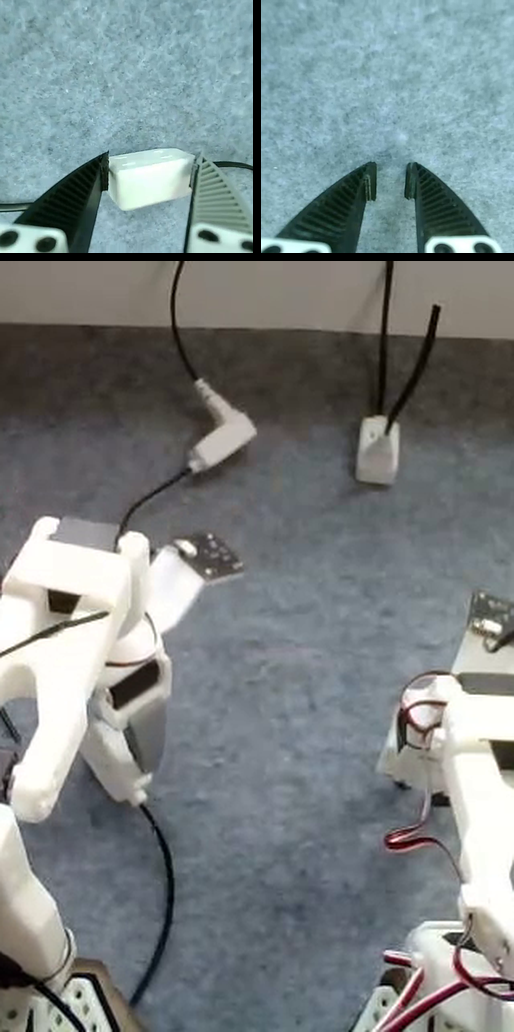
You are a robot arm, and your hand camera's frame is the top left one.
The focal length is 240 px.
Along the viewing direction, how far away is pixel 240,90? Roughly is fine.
128 mm.
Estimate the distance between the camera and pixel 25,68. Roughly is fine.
107 mm.
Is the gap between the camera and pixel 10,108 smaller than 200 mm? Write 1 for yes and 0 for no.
1
